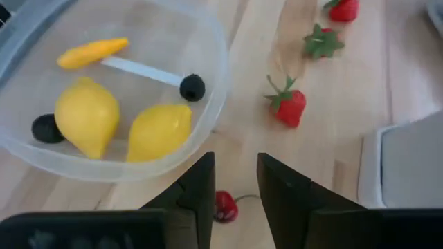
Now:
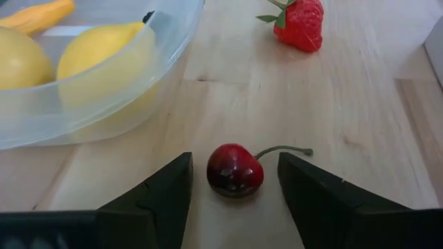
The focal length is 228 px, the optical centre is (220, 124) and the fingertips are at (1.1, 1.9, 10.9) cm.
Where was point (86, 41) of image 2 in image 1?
[152, 118]
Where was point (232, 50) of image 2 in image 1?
[239, 111]
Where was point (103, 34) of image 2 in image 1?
[163, 113]
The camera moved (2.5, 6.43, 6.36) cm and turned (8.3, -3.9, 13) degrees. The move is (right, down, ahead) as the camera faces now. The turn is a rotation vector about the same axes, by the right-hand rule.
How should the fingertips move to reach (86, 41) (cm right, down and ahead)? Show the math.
In image 1: (152, 118)
Lens distortion: small
Corrected for the turn = (152, 118) rotated by (-8.3, 3.9, -13) degrees = (172, 164)
Shift in y = 164 - 41 = 123 px
Pixels from centre = 164 - 124 = 40 px
Depth = (focal length * move down - pixels from centre * move ahead) / shift = (228 * 6.43 - 40 * 6.36) / 123 = (1466.04 - 254.4) / 123 = 1211.64 / 123 = 9.9 cm
Right of the camera = (x - centre x) * depth / focal length = (86 - 220) * 9.9 / 228 = -5.8 cm
Down from the camera = (y - centre y) * depth / focal length = (41 - 124) * 9.9 / 228 = -3.6 cm
From the fingertips = (right, down, depth) - fingertips = (-5.8, -3.6, 9.9) - (1.1, 1.9, 10.9) = (-6.9, -5.5, -1.0) cm
Between the fingers? no
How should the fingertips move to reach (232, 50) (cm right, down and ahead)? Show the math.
In image 1: (239, 111)
Lens distortion: small
Corrected for the turn = (239, 111) rotated by (-8.3, 3.9, -13) degrees = (255, 138)
Shift in y = 138 - 50 = 88 px
Pixels from centre = 138 - 124 = 14 px
Depth = (focal length * move down - pixels from centre * move ahead) / shift = (228 * 6.43 - 14 * 6.36) / 88 = (1466.04 - 89.04) / 88 = 1377 / 88 = 15.6 cm
Right of the camera = (x - centre x) * depth / focal length = (232 - 220) * 15.6 / 228 = 0.8 cm
Down from the camera = (y - centre y) * depth / focal length = (50 - 124) * 15.6 / 228 = -5.1 cm
From the fingertips = (right, down, depth) - fingertips = (0.8, -5.1, 15.6) - (1.1, 1.9, 10.9) = (-0.3, -7.0, 4.7) cm
Between the fingers? no
